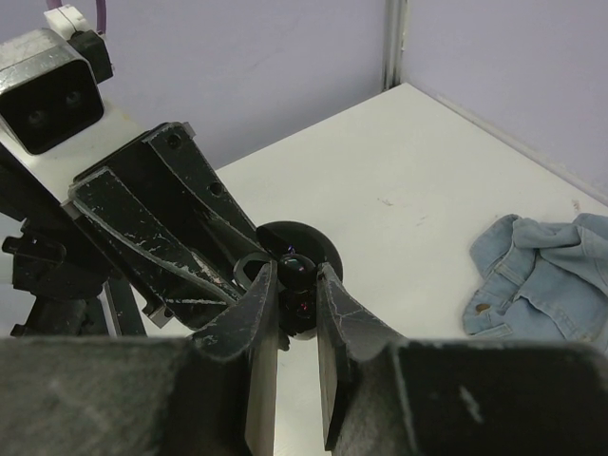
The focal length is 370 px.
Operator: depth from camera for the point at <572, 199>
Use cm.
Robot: It's 59.0 cm away.
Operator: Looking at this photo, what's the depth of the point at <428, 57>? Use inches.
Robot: 29.9 in from the camera.
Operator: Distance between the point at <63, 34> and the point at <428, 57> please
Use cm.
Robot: ~74.8 cm
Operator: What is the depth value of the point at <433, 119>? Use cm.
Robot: Roughly 75.3 cm from the viewpoint.
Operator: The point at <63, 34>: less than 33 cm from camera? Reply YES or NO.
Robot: YES
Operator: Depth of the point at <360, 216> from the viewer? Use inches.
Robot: Roughly 24.4 in.
